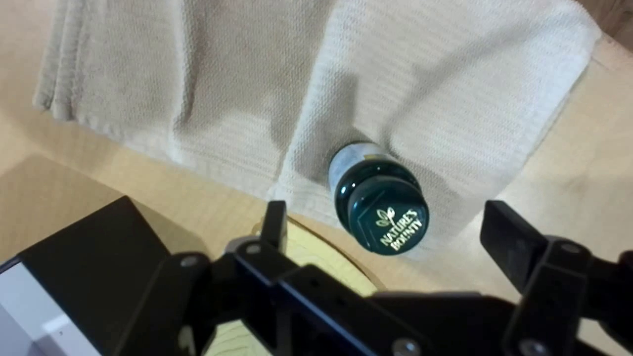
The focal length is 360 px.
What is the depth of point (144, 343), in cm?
7.8
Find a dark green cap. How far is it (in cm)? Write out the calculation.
Pixel: (387, 209)
Edge pixels: (347, 215), (428, 215)
Span in the image = 428 − 347 = 81 px
Physical span ≈ 4.3 cm
Depth = focal length × physical span ÷ span in the image = 360 × 4.3 ÷ 81 = 19.1 cm
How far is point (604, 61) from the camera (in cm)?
26.7
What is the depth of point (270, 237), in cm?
12.5
